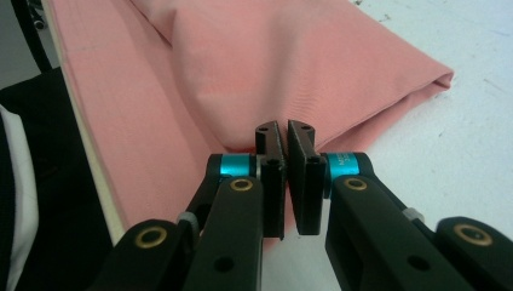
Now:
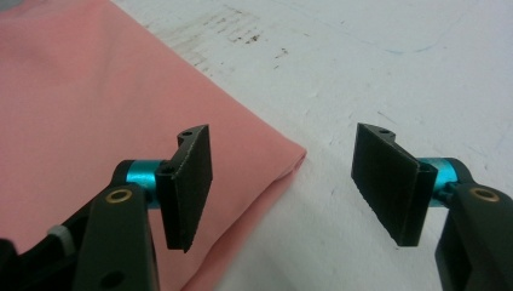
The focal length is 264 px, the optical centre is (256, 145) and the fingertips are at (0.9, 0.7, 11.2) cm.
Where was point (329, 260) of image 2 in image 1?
[440, 185]
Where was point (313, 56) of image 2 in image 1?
[416, 25]
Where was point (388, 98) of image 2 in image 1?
[495, 70]
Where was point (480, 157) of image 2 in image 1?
out of view
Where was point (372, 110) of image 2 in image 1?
[477, 77]
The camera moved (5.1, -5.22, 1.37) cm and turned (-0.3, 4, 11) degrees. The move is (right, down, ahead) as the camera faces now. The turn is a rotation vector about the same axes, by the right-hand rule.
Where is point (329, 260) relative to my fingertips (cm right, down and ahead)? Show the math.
In image 1: (440, 185)
Lens distortion: small
Corrected for the turn = (440, 185) rotated by (0.3, -4, -11) degrees = (418, 149)
Disparity in y = 149 - 260 = -111 px
Pixels from centre = 149 - 145 = 4 px
Depth = (focal length * move down - pixels from centre * move ahead) / disparity = (264 * (-5.22) - 4 * 1.37) / (-111) = (-1378.08 - 5.48) / (-111) = -1383.56 / (-111) = 12.5 cm
Right of the camera = (x - centre x) * depth / focal length = (329 - 256) * 12.5 / 264 = 3.5 cm
Down from the camera = (y - centre y) * depth / focal length = (260 - 145) * 12.5 / 264 = 5.4 cm
Offset = (right, down, depth) - fingertips = (3.5, 5.4, 12.5) - (0.9, 0.7, 11.2) = (2.6, 4.7, 1.3) cm
Between the fingers? no
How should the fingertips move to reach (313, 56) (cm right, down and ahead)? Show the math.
In image 1: (416, 25)
Lens distortion: small
Corrected for the turn = (416, 25) rotated by (0.3, -4, -11) degrees = (368, 2)
Disparity in x = 368 - 313 = 55 px
Pixels from centre = 368 - 256 = 112 px
Depth = (focal length * move right - pixels from centre * move ahead) / disparity = (264 * 5.1 - 112 * 1.37) / 55 = (1346.4 - 153.44) / 55 = 1192.96 / 55 = 21.7 cm
Right of the camera = (x - centre x) * depth / focal length = (313 - 256) * 21.7 / 264 = 4.7 cm
Down from the camera = (y - centre y) * depth / focal length = (56 - 145) * 21.7 / 264 = -7.3 cm
Offset = (right, down, depth) - fingertips = (4.7, -7.3, 21.7) - (0.9, 0.7, 11.2) = (3.8, -8.0, 10.5) cm
Between the fingers? no
